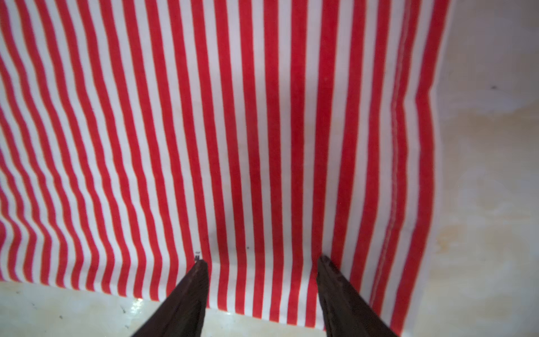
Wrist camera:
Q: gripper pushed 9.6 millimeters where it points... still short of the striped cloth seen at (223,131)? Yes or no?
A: Yes.
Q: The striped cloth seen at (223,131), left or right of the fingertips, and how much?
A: 17 millimeters to the left.
